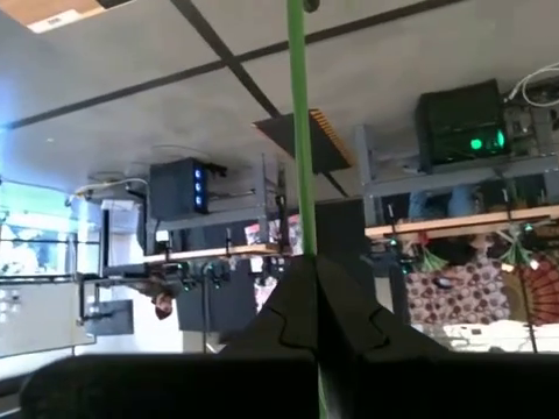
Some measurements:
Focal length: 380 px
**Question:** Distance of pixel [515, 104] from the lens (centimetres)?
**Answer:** Close to 246.1 cm.

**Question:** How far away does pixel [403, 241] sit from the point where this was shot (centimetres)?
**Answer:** Roughly 293.2 cm.

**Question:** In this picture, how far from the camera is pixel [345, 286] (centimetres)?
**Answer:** It's about 8.3 cm away.

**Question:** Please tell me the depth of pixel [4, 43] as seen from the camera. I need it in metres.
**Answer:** Close to 1.650 m.

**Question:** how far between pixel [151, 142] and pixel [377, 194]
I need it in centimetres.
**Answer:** Around 173.9 cm.

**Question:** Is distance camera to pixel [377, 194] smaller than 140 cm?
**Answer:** nope

